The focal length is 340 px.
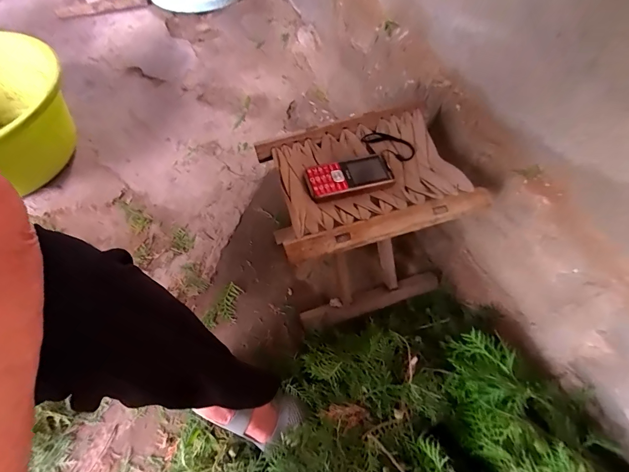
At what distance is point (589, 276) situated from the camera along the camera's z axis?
44.3 centimetres

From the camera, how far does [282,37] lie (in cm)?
109.7

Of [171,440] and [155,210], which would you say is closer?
[171,440]

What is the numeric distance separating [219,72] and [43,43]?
0.418m

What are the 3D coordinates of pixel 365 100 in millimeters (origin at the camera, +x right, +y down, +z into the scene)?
(116, -310, 790)

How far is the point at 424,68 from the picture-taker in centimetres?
65.0

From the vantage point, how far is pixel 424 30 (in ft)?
2.201

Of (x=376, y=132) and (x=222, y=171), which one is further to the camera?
(x=222, y=171)

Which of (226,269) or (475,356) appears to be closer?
(475,356)

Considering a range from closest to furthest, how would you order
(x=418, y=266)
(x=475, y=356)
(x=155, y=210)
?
(x=475, y=356) < (x=418, y=266) < (x=155, y=210)

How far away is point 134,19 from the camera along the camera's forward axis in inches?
46.00

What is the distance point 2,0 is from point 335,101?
1301 millimetres

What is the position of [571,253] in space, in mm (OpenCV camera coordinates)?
(355, 25, 468)

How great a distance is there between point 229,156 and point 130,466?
0.670 meters

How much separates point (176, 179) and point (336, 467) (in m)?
0.701

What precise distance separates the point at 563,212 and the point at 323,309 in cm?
40.6

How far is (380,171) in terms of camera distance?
0.498 meters

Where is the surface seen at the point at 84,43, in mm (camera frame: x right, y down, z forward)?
(-740, -617, 1107)

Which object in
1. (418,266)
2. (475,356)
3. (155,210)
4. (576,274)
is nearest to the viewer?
(576,274)

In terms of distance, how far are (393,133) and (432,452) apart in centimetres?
44.5

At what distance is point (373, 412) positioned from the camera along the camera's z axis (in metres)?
0.473

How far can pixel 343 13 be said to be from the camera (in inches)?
33.08

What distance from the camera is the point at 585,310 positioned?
450 mm
